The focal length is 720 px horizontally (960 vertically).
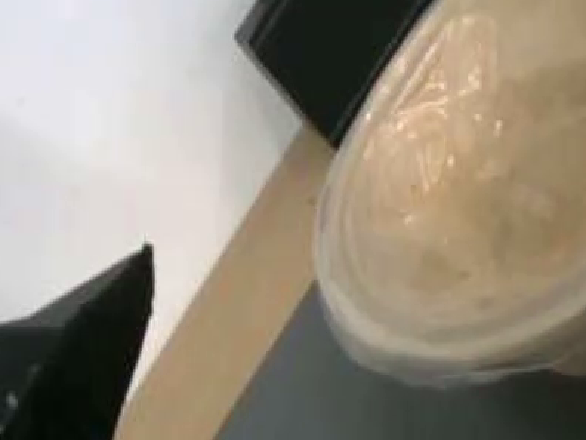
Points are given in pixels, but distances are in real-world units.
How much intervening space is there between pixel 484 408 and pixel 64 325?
0.195m

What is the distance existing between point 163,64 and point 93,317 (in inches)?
23.85

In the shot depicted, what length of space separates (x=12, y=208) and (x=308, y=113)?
0.987ft

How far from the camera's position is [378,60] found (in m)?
0.560

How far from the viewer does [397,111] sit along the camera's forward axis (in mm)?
299

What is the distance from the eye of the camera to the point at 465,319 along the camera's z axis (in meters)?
0.188

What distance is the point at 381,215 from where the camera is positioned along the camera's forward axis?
26.8 centimetres

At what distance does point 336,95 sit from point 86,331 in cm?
46.7

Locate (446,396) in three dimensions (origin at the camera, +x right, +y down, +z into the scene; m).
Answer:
(0.062, 0.053, 0.284)

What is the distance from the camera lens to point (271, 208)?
0.644 metres

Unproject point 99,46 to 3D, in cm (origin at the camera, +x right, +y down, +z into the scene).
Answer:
(-17.1, -11.6, 68.2)

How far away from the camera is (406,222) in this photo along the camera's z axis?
0.268m

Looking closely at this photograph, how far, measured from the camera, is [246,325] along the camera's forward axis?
1.755 ft

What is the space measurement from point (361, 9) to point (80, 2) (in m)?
0.270

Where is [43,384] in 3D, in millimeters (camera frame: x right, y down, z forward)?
(-30, 15, 91)

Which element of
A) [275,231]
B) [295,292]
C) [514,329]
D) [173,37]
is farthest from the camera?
[173,37]

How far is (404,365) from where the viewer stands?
0.599 feet

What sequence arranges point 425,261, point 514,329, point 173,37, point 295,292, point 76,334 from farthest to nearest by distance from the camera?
point 173,37, point 295,292, point 425,261, point 514,329, point 76,334

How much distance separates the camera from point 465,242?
25.5 cm

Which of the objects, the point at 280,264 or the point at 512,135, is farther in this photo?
the point at 280,264

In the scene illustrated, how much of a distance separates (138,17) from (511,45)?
1.546 feet

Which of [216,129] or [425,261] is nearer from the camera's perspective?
[425,261]

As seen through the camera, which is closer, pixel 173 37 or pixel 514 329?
pixel 514 329
